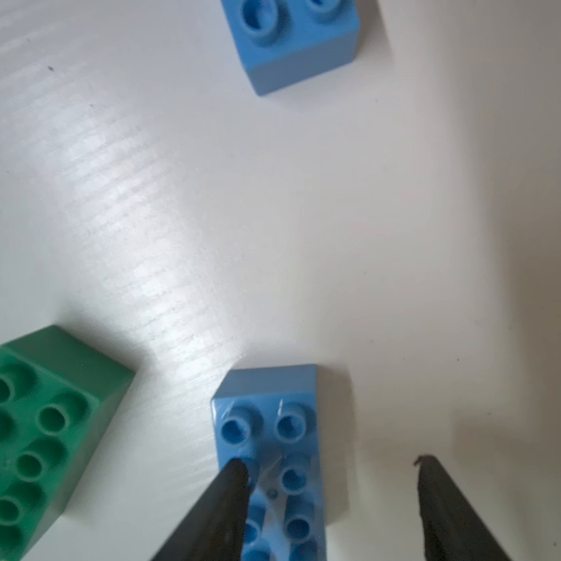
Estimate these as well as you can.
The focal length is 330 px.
A tool is carried from the green brick @ (51, 389) straight over to the blue brick @ (295, 38). Does it head right or left in the picture?
right

If this shot were printed on clear film and looked at from the back, would the blue brick @ (295, 38) appear on the right or left of the green brick @ (51, 389)?
left

If this picture were rotated 90 degrees counterclockwise, which of the blue brick @ (295, 38) or the green brick @ (51, 389) would be further left?
the blue brick

